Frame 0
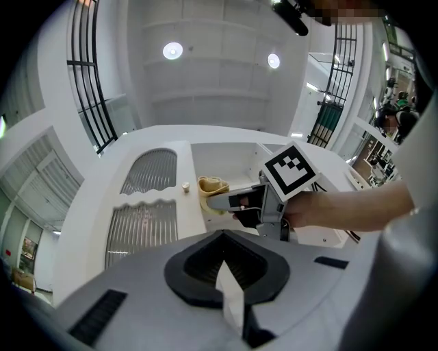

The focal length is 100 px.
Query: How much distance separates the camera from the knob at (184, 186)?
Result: Approximately 0.25 m
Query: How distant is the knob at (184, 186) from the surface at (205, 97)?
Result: Approximately 3.63 m
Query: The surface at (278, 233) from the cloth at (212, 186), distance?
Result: Approximately 0.14 m
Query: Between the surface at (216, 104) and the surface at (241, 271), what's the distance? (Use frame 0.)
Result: Approximately 3.88 m
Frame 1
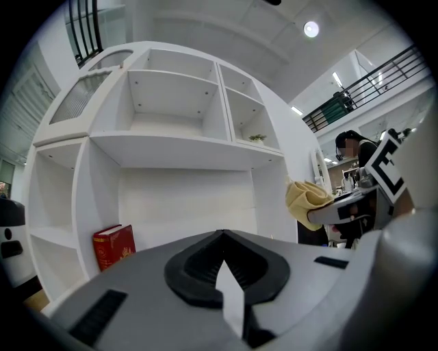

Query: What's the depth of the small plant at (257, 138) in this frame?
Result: Approximately 0.42 m
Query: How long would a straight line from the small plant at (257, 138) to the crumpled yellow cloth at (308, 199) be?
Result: Approximately 0.34 m
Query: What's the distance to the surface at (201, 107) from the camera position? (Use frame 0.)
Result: Approximately 2.98 m
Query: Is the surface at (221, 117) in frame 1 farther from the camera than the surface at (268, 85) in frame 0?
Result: No
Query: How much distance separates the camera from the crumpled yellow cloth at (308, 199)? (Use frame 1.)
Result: Approximately 0.15 m
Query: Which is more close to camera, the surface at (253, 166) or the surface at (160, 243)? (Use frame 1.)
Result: The surface at (160, 243)
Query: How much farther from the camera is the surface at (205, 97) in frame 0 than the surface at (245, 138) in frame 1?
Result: 2.14 m
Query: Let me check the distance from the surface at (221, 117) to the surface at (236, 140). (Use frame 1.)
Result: Approximately 0.11 m
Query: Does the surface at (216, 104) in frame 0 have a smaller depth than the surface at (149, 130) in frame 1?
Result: No
